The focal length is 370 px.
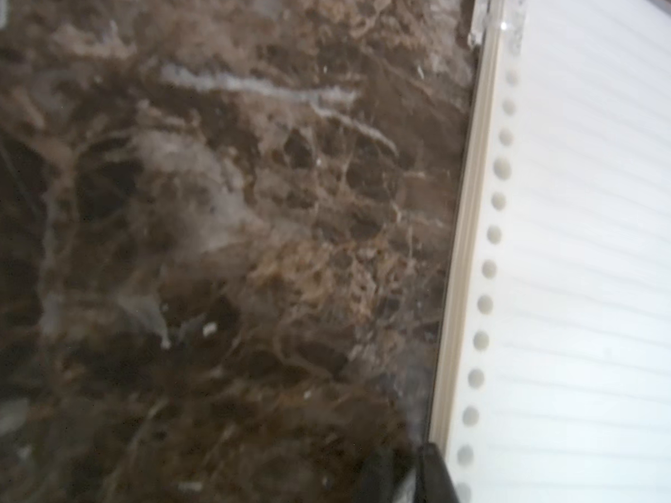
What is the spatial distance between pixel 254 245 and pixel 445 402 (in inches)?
2.52

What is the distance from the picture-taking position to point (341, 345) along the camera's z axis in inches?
3.88

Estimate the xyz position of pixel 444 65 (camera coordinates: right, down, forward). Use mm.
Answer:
(34, -54, 113)

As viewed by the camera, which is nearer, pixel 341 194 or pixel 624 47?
pixel 341 194

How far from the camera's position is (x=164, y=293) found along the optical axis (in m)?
0.093

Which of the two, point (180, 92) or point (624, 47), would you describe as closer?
point (180, 92)

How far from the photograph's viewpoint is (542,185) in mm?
110

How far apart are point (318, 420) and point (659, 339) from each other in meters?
0.113

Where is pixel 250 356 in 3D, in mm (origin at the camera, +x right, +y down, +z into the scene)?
(-19, 24, 95)

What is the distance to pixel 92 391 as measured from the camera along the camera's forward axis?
0.292 ft

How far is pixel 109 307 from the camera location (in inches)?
3.59

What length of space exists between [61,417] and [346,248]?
68 millimetres

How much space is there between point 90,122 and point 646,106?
17.3cm

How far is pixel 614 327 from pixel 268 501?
11.0cm

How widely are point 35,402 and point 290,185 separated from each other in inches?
2.64

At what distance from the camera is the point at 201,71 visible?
10.0 centimetres

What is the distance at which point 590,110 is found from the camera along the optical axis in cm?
11.6

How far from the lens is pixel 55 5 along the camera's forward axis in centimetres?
9.7

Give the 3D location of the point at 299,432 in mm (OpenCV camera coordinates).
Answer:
(-8, 41, 94)

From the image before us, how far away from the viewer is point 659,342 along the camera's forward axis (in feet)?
0.355

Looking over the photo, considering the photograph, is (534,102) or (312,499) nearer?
(312,499)
